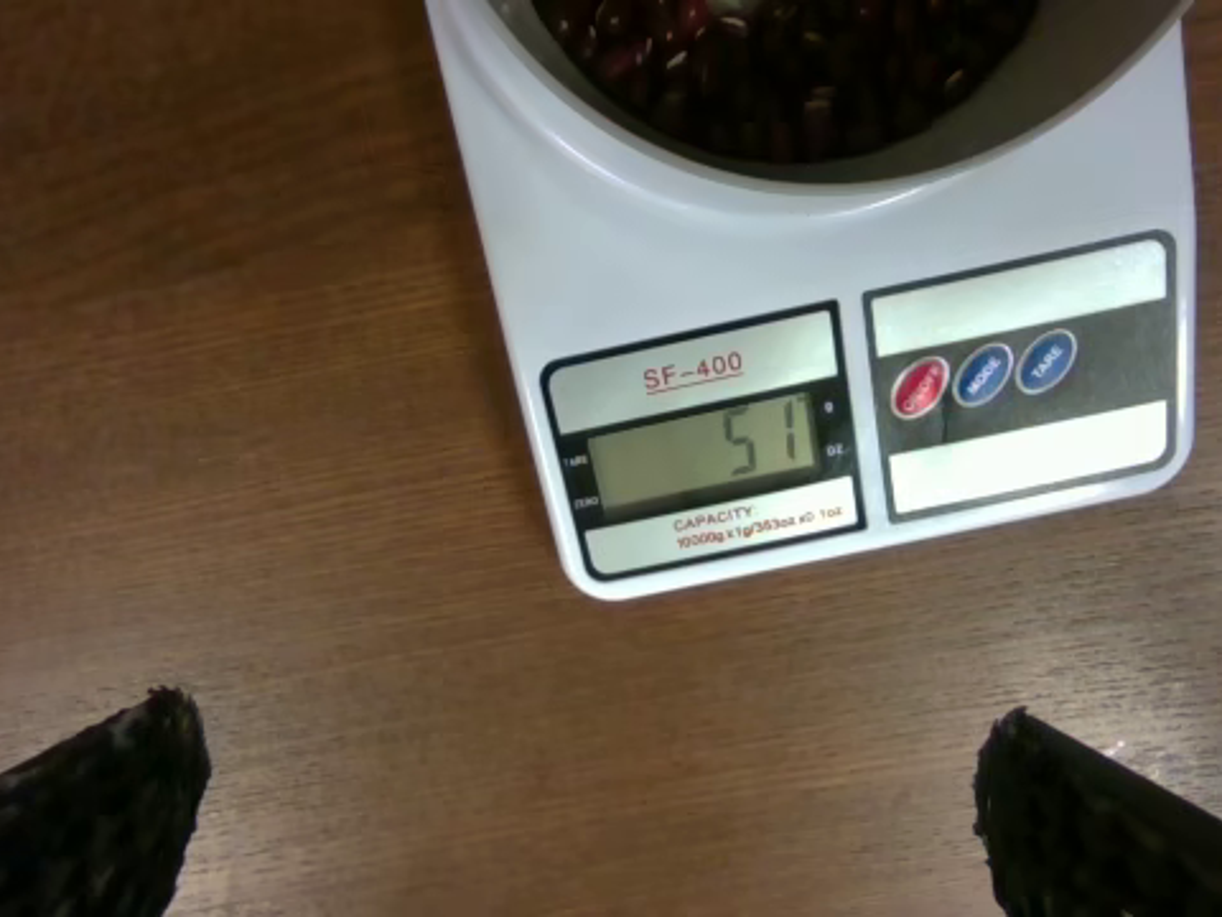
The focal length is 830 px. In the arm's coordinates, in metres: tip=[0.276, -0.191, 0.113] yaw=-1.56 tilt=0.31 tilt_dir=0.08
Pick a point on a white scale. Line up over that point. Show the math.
White scale: pixel (836, 378)
Going straight down, the gripper lands at: (613, 535)
Gap right in the image ≈ 0.050 m
Gap up in the image ≈ 0.038 m
Image right, in the arm's axes = (cos(yaw), sin(yaw)) = (cos(-1.56), sin(-1.56)) = (0.011, -1.000)
Image up, in the arm's axes = (-sin(yaw), cos(yaw)) = (1.000, 0.011)
Move = gap right * image right + gap up * image up = 0.050 * (0.011, -1.000) + 0.038 * (1.000, 0.011) = (0.039, -0.050) m
Goal = tip + move = (0.276, -0.191) + (0.039, -0.050) = (0.315, -0.241) m
Length of the move = sqrt(0.039^2 + (-0.050)^2) = 0.063 m
Lined up to begin with (within 0.02 m)? 0.063 >= 0.02, so no
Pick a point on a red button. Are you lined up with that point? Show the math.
Red button: pixel (925, 380)
Going straight down, the gripper lands at: (613, 535)
Gap right in the image ≈ 0.071 m
Gap up in the image ≈ 0.038 m
Image right, in the arm's axes = (cos(yaw), sin(yaw)) = (cos(-1.56), sin(-1.56)) = (0.011, -1.000)
Image up, in the arm's axes = (-sin(yaw), cos(yaw)) = (1.000, 0.011)
Move = gap right * image right + gap up * image up = 0.071 * (0.011, -1.000) + 0.038 * (1.000, 0.011) = (0.039, -0.071) m
Goal = tip + move = (0.276, -0.191) + (0.039, -0.071) = (0.315, -0.262) m
Length of the move = sqrt(0.039^2 + (-0.071)^2) = 0.081 m
Lined up (within 0.02 m)? 0.081 >= 0.02, so no
